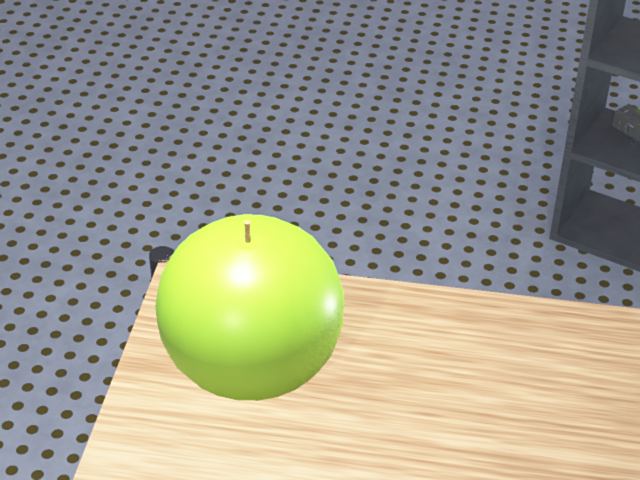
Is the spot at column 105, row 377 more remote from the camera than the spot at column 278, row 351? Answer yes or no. yes
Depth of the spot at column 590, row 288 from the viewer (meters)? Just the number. 2.504
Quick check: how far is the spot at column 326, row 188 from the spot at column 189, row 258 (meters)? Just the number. 2.244
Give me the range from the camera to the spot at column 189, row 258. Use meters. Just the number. 0.508
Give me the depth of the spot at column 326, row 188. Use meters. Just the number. 2.747
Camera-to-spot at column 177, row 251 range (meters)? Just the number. 0.521
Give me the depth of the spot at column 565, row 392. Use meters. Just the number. 0.545
